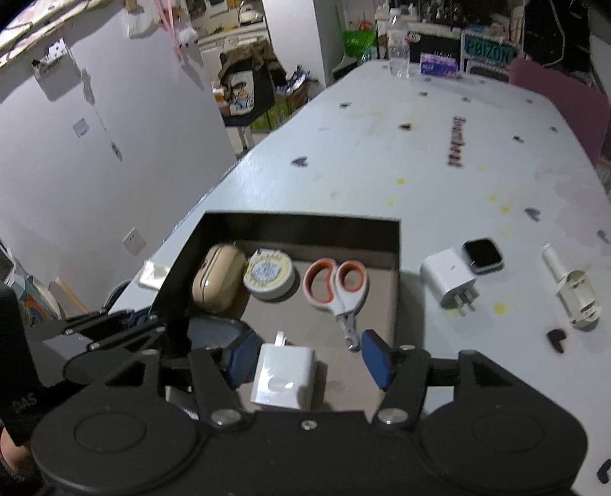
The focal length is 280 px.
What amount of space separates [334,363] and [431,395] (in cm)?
8.9

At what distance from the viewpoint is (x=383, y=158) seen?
41.5cm

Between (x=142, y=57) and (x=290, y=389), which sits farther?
(x=142, y=57)

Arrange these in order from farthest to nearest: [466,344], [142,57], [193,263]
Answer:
[142,57], [193,263], [466,344]

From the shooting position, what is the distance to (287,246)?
29.5 centimetres

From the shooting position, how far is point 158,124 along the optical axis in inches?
37.48

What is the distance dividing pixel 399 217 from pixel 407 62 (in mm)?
660

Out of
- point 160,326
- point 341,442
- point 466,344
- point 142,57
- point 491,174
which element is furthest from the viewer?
point 142,57

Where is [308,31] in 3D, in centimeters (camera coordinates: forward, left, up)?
(155.0, 2.2, 169.9)

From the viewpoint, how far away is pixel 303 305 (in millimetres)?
274

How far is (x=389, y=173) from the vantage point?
1.279 feet

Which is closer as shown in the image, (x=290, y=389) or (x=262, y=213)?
(x=290, y=389)

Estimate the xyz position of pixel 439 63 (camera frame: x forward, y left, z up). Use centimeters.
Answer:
(64.7, -39.4, 62.2)

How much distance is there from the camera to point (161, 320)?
193 millimetres

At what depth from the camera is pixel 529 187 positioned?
1.114 feet

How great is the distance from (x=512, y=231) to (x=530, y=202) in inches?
3.55

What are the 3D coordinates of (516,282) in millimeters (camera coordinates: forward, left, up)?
(253, -224, -18)

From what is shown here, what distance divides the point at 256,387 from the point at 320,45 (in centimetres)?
221.0

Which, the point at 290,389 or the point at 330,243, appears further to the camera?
the point at 330,243

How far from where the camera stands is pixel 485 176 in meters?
0.363

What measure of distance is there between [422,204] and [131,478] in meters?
0.374

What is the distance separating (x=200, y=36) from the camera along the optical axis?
83.70 inches

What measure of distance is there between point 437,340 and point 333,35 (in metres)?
2.340
